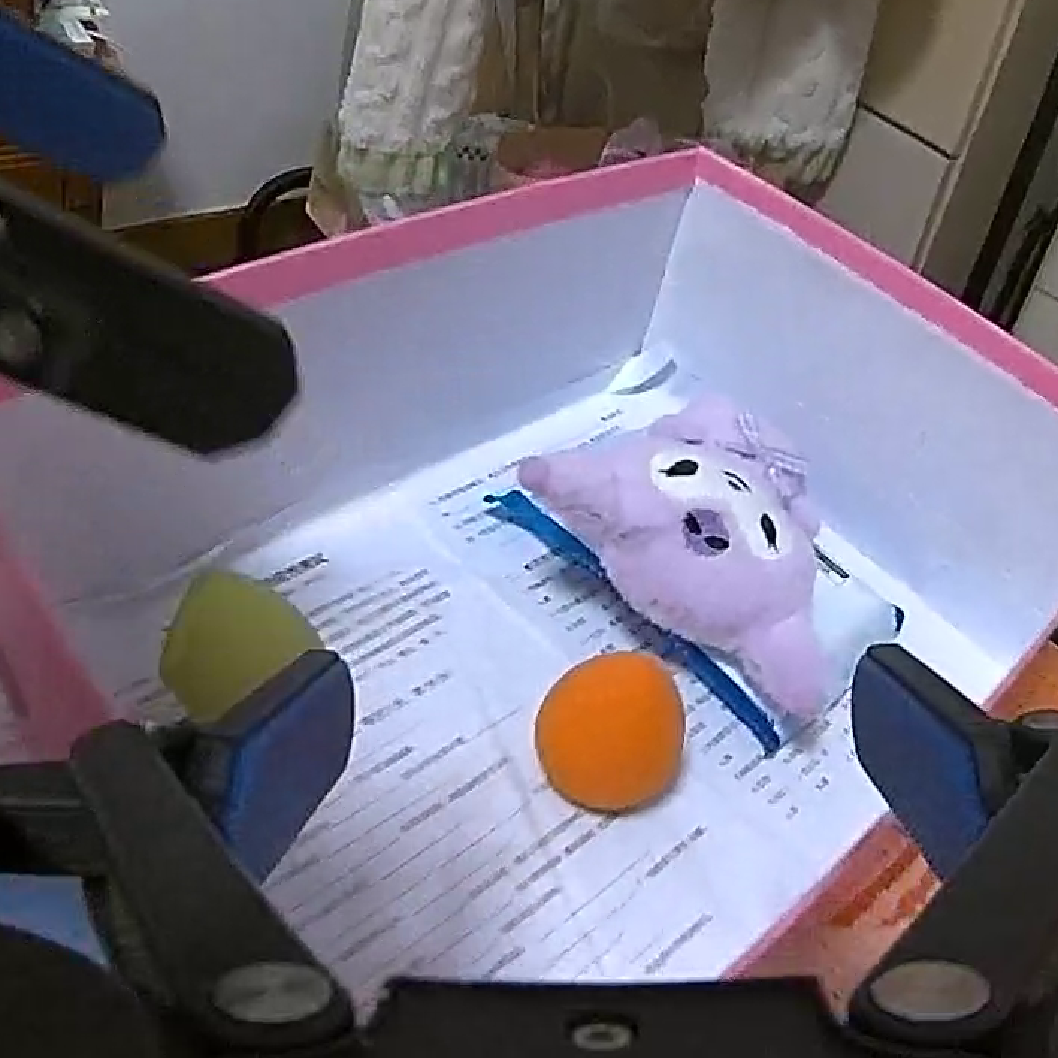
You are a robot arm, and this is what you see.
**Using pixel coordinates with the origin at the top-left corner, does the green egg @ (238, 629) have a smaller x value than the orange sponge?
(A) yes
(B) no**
(A) yes

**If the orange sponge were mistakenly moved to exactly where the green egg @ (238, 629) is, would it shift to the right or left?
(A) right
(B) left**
(B) left

